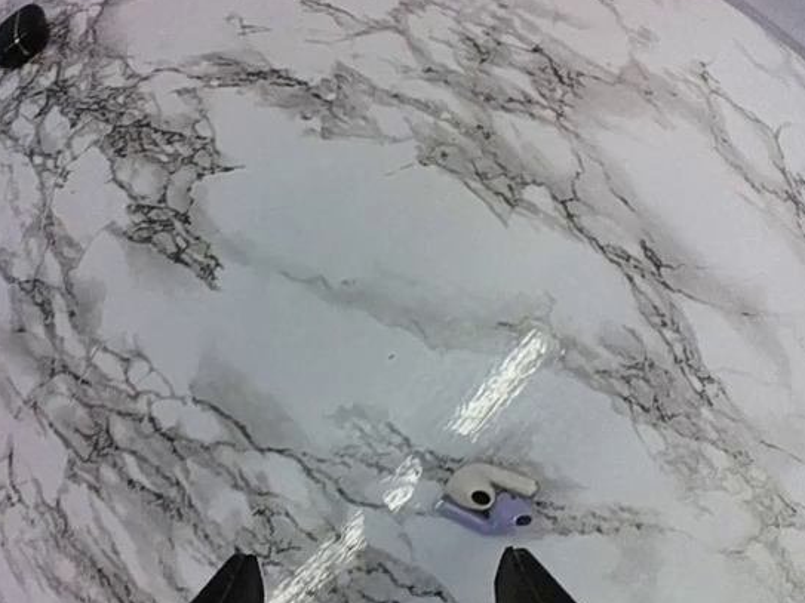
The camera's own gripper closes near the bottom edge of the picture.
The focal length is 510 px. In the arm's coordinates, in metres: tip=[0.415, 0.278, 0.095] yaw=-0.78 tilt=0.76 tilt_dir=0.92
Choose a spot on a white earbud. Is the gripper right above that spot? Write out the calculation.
White earbud: at (472, 486)
Going straight down, the gripper lands at: (407, 533)
Offset right in the image ~ 0.022 m
Offset up in the image ~ 0.016 m
Image right, in the arm's axes = (cos(yaw), sin(yaw)) = (cos(-0.78), sin(-0.78)) = (0.711, -0.703)
Image up, in the arm's axes = (-sin(yaw), cos(yaw)) = (0.703, 0.711)
Move = offset right * image right + offset up * image up = 0.022 * (0.711, -0.703) + 0.016 * (0.703, 0.711) = (0.027, -0.004) m
Goal = tip + move = (0.415, 0.278) + (0.027, -0.004) = (0.442, 0.274) m
Distance to move = sqrt(0.027**2 + (-0.004)**2) = 0.027 m
Lined up (within 0.02 m)? 0.027 >= 0.02, so no
